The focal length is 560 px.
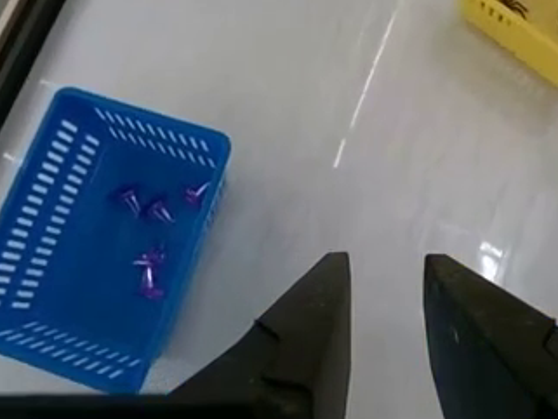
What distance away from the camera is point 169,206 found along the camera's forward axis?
1.238 feet

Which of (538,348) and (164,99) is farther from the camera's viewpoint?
(164,99)

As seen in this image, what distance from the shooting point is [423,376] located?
344 millimetres

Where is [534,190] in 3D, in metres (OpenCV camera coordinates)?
(0.168, -0.012, 0.354)

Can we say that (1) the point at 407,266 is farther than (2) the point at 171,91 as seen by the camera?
No

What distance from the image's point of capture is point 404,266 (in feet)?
1.170

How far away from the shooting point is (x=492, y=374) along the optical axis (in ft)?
0.221

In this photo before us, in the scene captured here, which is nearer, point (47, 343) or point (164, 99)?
point (47, 343)

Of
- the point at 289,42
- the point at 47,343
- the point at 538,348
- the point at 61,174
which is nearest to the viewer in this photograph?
the point at 538,348

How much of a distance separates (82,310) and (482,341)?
34.0 centimetres

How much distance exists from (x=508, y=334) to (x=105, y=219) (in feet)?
1.121

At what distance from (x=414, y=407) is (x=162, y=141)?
0.743ft

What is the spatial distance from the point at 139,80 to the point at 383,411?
0.898ft

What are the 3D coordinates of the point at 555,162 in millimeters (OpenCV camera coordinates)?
(183, -31, 355)

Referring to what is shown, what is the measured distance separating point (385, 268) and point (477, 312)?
0.933ft

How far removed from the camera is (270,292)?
1.198 feet

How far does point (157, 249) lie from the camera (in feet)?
1.226

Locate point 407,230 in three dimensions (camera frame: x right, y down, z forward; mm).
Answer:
(84, 13, 360)

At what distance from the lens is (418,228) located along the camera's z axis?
0.360 meters

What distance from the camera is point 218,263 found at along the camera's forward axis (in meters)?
0.373

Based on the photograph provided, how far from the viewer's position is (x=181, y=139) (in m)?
0.345

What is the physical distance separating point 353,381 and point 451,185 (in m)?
0.139

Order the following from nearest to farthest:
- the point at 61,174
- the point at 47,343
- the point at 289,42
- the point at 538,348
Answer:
the point at 538,348, the point at 47,343, the point at 61,174, the point at 289,42
